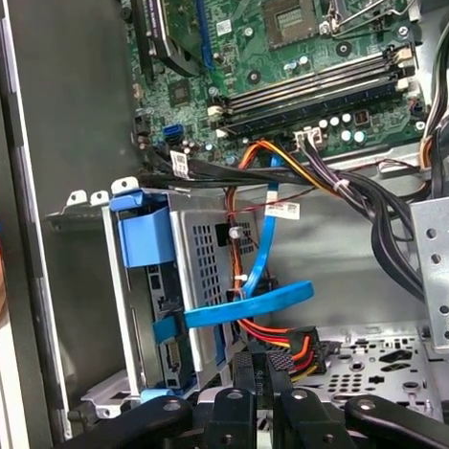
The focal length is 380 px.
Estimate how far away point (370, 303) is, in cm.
31.4
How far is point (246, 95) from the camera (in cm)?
31.9
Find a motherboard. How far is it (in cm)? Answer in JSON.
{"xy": [236, 66], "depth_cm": 33.0}
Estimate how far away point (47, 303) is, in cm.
21.6
